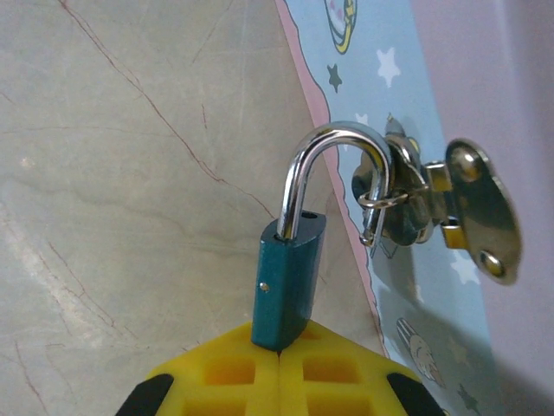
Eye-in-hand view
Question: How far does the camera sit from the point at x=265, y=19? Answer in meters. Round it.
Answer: 0.10 meters

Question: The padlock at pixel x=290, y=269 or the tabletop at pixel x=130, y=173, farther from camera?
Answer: the tabletop

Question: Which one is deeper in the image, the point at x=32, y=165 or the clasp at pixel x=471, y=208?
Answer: the point at x=32, y=165

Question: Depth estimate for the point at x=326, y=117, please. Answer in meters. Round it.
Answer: 0.09 meters

